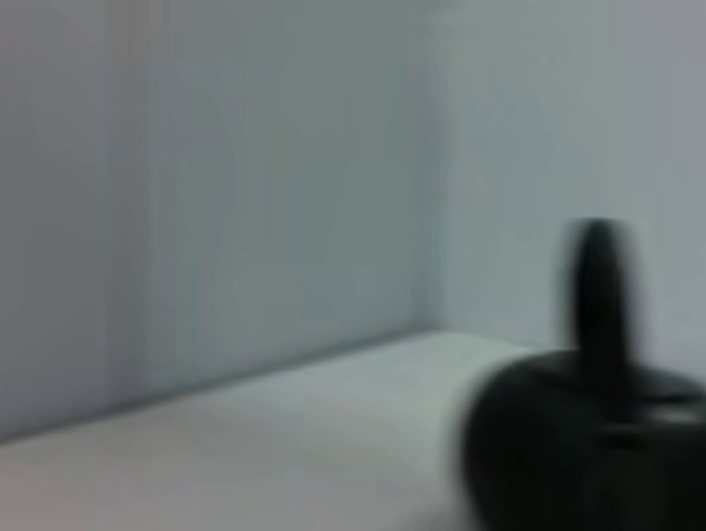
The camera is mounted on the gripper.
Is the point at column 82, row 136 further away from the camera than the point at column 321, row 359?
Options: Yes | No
No
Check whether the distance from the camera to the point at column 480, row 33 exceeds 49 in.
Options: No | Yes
No
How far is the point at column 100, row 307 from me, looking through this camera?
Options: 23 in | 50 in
23 in
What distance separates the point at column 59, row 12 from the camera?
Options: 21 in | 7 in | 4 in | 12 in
21 in
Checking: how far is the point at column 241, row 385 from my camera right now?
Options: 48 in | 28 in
28 in
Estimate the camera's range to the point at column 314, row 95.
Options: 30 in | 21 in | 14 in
30 in
